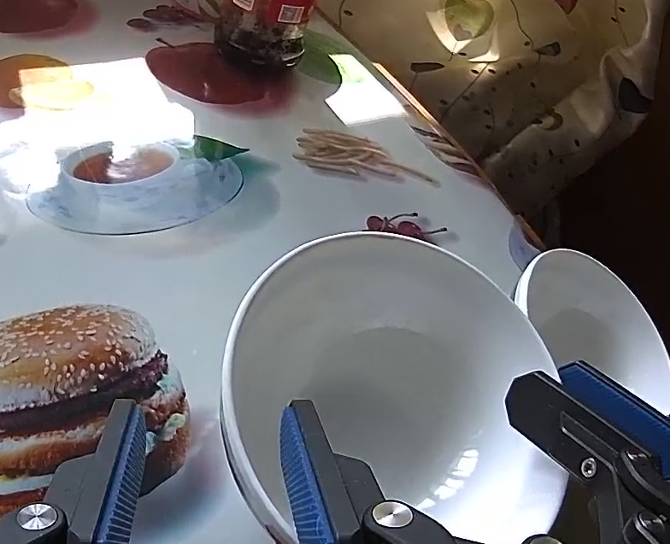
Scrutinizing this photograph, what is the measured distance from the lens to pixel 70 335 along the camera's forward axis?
0.590 feet

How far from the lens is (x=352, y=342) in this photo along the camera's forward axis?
0.162 meters

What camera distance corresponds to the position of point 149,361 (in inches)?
7.38

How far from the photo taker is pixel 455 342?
0.171 metres

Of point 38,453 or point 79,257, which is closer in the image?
point 38,453

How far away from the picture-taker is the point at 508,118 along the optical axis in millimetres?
546

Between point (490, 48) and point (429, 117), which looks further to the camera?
point (490, 48)

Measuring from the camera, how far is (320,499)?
0.275 feet

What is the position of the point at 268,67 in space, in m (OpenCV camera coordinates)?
(-0.041, -0.142, 0.342)

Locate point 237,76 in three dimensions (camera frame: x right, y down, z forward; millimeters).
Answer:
(-61, -132, 333)

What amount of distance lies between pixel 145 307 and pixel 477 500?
145 mm

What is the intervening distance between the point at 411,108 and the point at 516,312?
0.262 metres

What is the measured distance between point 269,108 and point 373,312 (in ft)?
0.660

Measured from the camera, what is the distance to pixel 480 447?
0.163 meters

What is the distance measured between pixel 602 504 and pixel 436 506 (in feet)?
0.208

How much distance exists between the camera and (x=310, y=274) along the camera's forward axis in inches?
6.00

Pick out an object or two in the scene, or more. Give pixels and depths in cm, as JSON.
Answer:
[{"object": "single bowl", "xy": [595, 325], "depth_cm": 24.2}]

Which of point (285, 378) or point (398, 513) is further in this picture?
point (285, 378)
